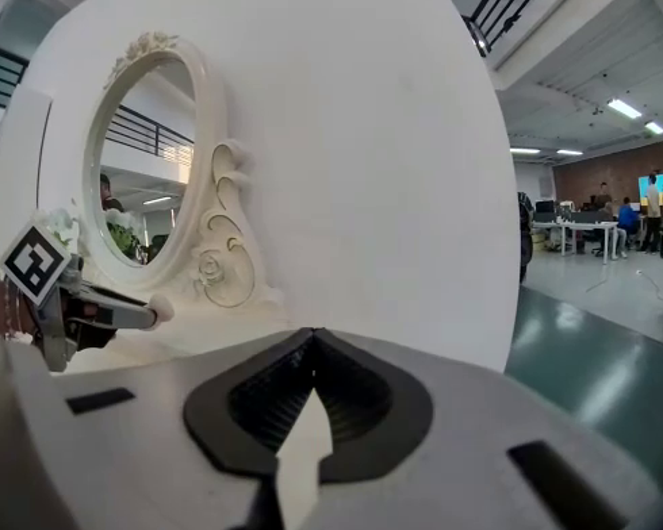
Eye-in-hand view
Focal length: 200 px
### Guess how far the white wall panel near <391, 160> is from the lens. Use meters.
Approx. 0.349 meters

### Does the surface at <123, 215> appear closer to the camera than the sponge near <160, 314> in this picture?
No

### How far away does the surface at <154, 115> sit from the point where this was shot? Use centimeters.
Approx. 32.4 centimeters

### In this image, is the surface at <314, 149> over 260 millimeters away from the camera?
Yes

